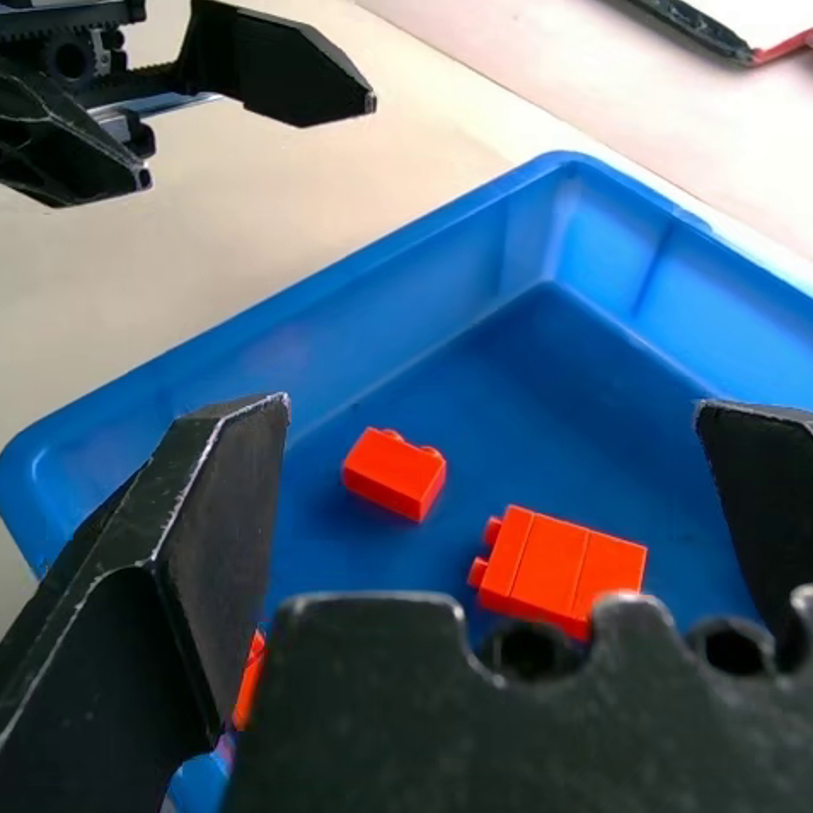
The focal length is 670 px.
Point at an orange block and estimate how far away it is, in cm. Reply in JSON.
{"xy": [399, 476], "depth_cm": 22.7}
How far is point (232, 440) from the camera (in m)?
0.078
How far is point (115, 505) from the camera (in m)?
0.065
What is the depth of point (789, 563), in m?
0.076
